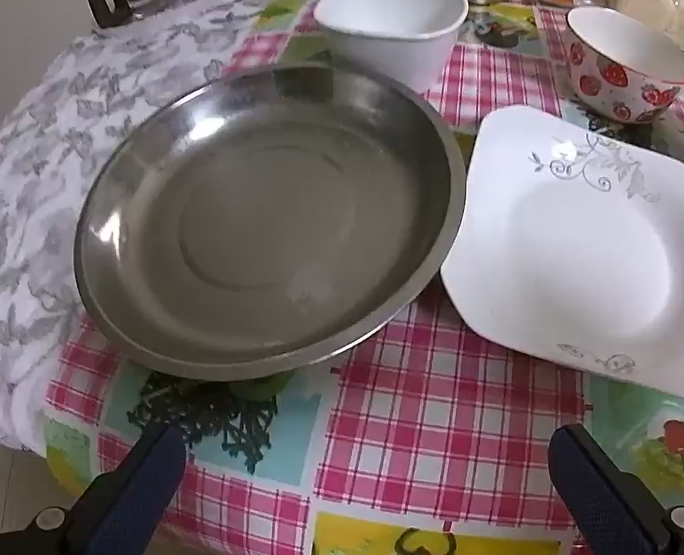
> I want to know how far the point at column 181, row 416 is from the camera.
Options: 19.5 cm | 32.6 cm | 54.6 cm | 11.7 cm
19.5 cm
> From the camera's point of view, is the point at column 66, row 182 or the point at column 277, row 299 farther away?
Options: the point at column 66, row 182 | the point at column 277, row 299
the point at column 66, row 182
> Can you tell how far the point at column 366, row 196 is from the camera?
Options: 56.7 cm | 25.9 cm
25.9 cm
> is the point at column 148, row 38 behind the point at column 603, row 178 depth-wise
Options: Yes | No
Yes
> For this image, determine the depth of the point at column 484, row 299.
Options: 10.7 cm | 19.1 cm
19.1 cm
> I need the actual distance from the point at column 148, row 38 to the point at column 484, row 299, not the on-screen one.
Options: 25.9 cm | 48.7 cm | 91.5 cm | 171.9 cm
48.7 cm
